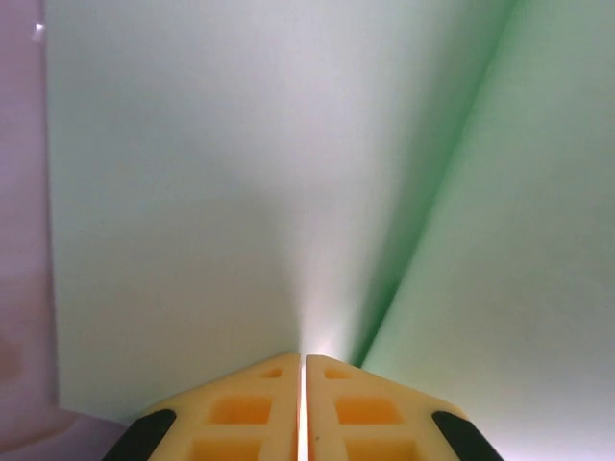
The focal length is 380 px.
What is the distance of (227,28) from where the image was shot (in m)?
0.050

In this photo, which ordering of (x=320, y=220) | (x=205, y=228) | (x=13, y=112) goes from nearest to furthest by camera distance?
1. (x=13, y=112)
2. (x=205, y=228)
3. (x=320, y=220)

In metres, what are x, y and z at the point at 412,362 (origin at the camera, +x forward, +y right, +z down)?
(0.114, 0.034, 0.039)

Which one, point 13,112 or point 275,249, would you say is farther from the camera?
point 275,249

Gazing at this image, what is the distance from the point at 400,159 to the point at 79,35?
0.071m

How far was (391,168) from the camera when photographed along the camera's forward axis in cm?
9.1

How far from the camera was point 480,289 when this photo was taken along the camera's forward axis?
3.88 inches

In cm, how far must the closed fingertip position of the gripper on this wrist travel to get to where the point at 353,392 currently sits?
2.5

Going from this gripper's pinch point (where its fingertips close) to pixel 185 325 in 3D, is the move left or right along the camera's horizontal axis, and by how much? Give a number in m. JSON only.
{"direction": "left", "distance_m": 0.021}

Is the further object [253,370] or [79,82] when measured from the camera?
[253,370]

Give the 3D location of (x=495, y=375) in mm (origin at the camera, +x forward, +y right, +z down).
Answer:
(100, 52, 38)

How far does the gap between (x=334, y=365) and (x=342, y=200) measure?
3.6 centimetres

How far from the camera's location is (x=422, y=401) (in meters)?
0.067

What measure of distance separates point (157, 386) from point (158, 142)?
42 millimetres

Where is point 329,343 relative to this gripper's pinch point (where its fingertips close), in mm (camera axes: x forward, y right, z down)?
(12, 7, -4)

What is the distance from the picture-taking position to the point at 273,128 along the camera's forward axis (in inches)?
2.44

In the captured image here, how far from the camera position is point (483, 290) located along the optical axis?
9.8 centimetres

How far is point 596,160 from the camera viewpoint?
0.081 metres

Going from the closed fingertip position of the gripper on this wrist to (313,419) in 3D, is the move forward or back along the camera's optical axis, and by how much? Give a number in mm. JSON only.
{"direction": "back", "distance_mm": 32}

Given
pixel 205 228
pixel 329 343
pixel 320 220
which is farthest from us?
pixel 329 343

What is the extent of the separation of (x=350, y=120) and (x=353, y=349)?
0.239 feet

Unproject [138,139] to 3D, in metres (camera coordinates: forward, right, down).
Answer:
(0.049, -0.021, -0.012)

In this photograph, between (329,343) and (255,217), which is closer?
(255,217)

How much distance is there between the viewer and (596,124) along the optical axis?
80 mm

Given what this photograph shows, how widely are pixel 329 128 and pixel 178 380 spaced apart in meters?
0.055

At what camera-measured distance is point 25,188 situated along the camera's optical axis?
0.140ft

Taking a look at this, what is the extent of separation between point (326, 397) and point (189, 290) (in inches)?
1.23
